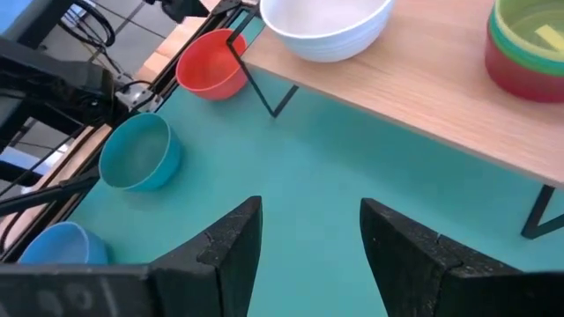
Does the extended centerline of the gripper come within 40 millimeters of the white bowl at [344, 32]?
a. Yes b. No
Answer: b.
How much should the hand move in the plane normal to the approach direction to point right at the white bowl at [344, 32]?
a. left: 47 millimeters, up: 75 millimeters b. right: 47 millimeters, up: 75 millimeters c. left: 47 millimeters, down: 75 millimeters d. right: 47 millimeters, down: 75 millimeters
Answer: b.
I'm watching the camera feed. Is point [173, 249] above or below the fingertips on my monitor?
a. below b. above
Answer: a.
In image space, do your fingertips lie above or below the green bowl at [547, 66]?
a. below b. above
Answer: a.
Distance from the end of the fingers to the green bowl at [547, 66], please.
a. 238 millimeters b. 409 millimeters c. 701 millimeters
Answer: a.
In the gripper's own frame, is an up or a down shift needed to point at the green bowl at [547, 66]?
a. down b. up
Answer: b.
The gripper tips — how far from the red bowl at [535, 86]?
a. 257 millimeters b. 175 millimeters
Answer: a.
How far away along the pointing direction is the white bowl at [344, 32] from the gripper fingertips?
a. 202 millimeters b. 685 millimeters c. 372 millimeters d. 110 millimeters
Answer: a.
